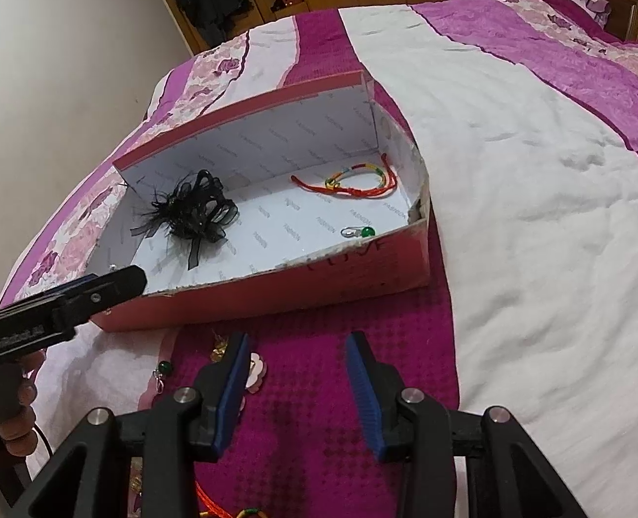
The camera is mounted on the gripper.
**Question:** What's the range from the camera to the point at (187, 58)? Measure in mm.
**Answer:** 2408

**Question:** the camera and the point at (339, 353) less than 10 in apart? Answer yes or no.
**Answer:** Yes.

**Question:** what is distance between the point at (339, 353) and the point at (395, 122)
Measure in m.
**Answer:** 0.164

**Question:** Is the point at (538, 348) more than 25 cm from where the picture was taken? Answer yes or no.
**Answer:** No.

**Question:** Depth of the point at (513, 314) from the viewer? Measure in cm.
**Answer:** 13.3

